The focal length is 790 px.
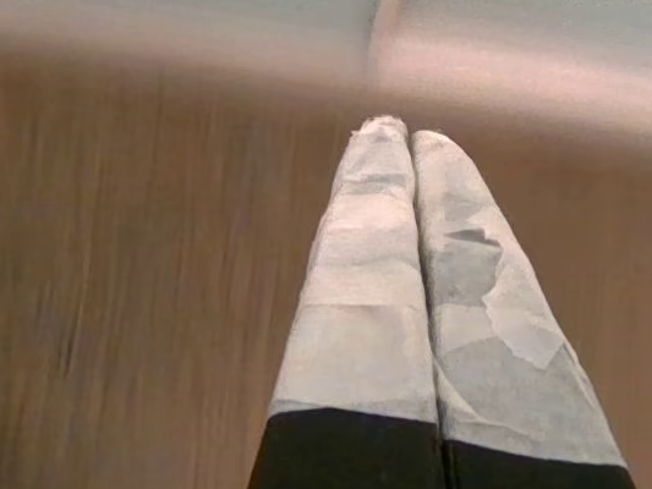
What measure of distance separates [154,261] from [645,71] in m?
0.461

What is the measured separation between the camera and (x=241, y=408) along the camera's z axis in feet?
2.306

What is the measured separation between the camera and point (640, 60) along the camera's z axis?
0.626 meters

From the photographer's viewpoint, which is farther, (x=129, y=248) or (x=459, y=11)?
(x=129, y=248)

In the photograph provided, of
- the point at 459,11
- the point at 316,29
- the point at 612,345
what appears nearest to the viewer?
the point at 459,11

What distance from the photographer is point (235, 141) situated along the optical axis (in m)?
0.771

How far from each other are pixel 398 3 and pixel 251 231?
0.266m

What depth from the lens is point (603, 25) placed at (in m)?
0.588

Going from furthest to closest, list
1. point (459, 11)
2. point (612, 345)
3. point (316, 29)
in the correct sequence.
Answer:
point (612, 345)
point (316, 29)
point (459, 11)

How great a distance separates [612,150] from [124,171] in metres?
0.476

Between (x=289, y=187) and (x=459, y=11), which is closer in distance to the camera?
(x=459, y=11)

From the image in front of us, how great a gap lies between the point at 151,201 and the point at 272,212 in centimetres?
11.5

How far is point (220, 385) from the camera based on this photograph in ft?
2.324

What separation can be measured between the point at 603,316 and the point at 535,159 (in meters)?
0.169

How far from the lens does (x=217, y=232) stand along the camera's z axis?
2.445 feet

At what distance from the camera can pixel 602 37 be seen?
0.602m

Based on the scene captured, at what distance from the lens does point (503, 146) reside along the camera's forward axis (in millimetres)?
790

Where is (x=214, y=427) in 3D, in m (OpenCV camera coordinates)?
(-0.096, 0.158, 0.698)

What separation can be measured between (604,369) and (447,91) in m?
0.304

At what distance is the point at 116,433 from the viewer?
2.260ft

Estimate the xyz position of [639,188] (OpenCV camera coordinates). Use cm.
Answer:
(32.3, -5.8, 80.3)

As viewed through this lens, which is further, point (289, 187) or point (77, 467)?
point (289, 187)

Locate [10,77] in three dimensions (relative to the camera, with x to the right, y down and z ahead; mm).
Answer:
(-310, -165, 766)
